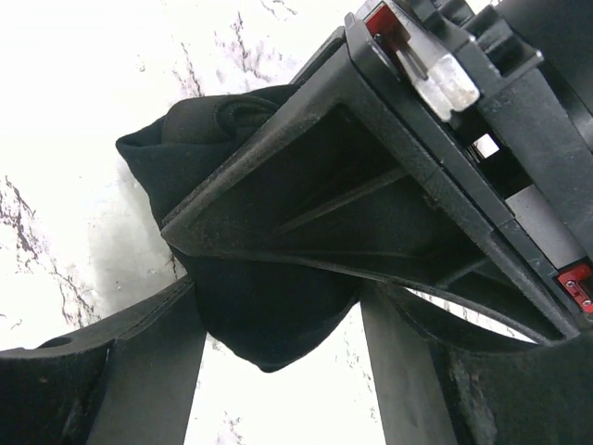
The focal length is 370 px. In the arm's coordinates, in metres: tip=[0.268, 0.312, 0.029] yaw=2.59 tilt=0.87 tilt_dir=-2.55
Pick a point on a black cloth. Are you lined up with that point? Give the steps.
Black cloth: at (272, 312)
Where the gripper would land if it went straight down: (284, 272)
Offset right in the picture ~ -0.014 m
Offset up in the picture ~ -0.008 m
Picture right, in the arm's axes = (cos(yaw), sin(yaw)) = (cos(2.59), sin(2.59)) = (-0.852, 0.524)
Picture up, in the arm's axes = (-sin(yaw), cos(yaw)) = (-0.524, -0.852)
Move = offset right * picture right + offset up * picture up = -0.014 * (-0.852, 0.524) + (-0.008) * (-0.524, -0.852) = (0.016, -0.001) m
Target = tip + move = (0.268, 0.312) + (0.016, -0.001) = (0.284, 0.311) m
Distance to move = sqrt(0.016**2 + (-0.001)**2) = 0.016 m
Lined up (within 0.02 m)? 0.016 < 0.02, so yes
